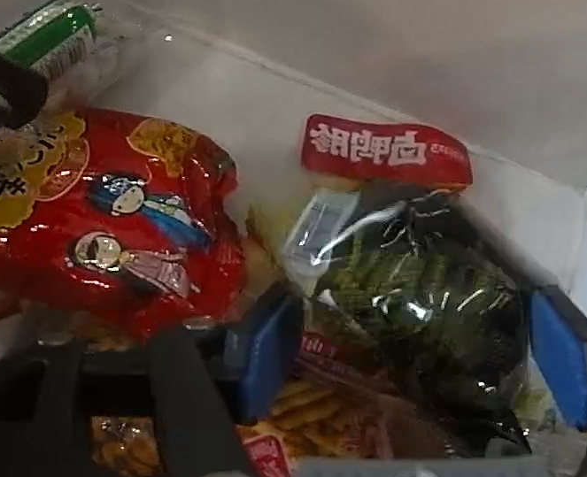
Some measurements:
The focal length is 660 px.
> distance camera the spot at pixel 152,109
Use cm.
25.6 centimetres
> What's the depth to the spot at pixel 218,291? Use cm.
20.0 centimetres
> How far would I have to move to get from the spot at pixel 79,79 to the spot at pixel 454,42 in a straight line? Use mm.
136 millimetres
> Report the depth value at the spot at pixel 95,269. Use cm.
18.4 centimetres
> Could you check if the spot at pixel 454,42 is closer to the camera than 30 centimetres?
yes
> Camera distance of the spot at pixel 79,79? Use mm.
230 millimetres
